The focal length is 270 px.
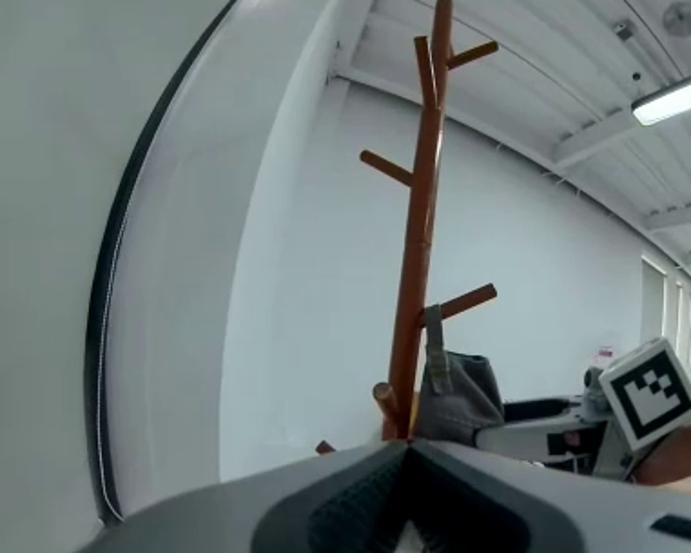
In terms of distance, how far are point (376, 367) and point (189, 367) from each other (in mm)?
1211

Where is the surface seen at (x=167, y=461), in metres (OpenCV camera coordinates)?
(-0.374, 0.350, 0.445)

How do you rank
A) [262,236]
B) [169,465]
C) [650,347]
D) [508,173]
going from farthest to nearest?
[508,173] → [262,236] → [169,465] → [650,347]

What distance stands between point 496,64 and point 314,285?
1.786m

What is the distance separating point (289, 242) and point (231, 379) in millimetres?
1060

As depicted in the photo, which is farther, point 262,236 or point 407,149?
point 407,149

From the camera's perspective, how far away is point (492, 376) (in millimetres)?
253

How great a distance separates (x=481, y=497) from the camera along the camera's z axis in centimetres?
5.5

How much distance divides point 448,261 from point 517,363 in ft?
3.102

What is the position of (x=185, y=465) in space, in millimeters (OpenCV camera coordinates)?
(-337, 358, 450)

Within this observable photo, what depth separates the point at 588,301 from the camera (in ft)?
6.141

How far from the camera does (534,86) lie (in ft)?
4.570

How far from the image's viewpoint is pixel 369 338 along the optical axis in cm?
154.9

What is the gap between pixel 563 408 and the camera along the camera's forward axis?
0.193 meters

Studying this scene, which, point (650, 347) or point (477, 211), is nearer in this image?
point (650, 347)

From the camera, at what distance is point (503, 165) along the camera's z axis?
1858 millimetres

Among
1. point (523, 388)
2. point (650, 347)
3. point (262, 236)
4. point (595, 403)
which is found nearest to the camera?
point (650, 347)

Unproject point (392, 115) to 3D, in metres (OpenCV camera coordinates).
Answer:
(0.281, -1.111, 1.741)

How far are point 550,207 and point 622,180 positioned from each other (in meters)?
0.985

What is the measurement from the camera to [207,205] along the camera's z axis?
0.520m

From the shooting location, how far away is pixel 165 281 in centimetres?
49.2

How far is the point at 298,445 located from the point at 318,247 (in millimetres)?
1140

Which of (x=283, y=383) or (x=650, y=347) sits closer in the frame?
(x=650, y=347)
